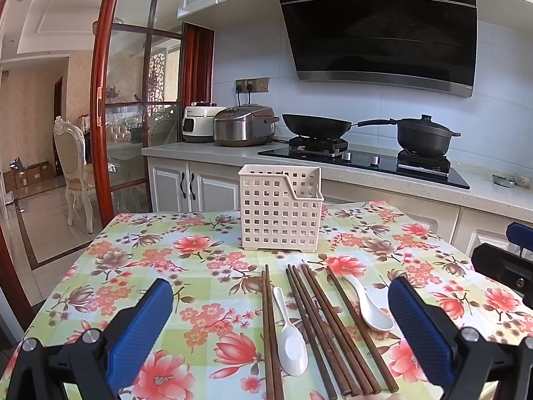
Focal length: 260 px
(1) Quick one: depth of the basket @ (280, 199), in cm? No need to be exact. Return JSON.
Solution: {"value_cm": 45}
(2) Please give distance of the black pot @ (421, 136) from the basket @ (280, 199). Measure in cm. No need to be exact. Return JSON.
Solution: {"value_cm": 68}
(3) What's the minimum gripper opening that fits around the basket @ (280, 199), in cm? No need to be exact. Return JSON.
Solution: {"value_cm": 14}
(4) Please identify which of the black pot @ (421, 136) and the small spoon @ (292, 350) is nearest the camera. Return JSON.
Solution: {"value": "small spoon"}
